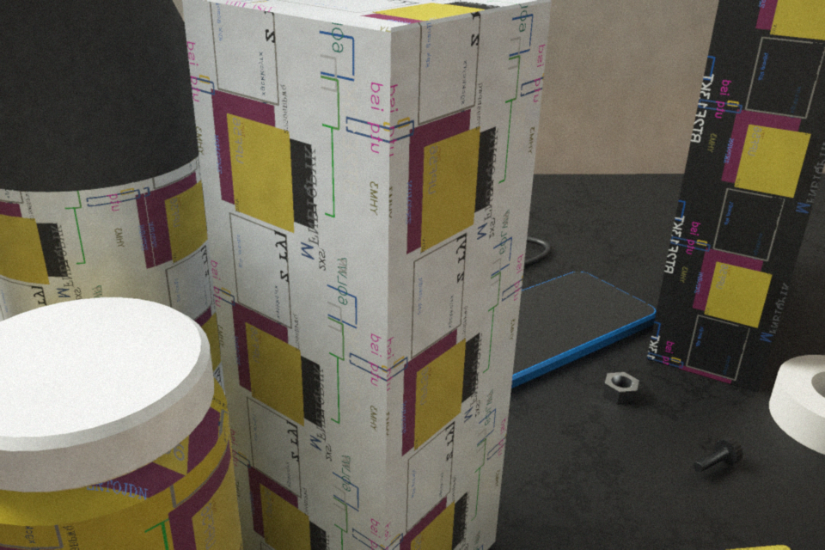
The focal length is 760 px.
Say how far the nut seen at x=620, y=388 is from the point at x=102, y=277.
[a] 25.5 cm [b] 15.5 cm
[a]
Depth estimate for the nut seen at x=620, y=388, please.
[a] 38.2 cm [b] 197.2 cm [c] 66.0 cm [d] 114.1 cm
[a]
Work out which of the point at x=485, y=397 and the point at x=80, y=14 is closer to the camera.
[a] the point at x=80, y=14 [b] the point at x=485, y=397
[a]
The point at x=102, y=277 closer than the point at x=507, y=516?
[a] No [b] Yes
[b]
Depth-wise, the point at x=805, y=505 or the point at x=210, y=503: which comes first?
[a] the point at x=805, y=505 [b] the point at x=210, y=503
[b]
